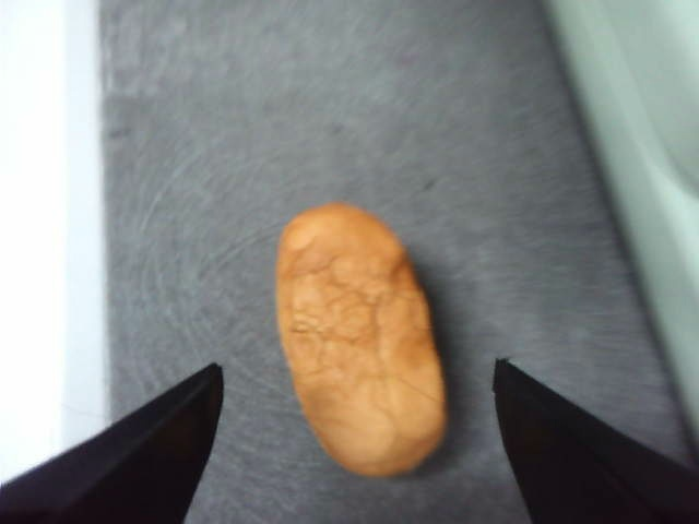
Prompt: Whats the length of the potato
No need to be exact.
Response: 91 millimetres

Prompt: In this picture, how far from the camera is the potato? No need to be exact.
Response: 155 millimetres

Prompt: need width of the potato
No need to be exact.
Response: 48 millimetres

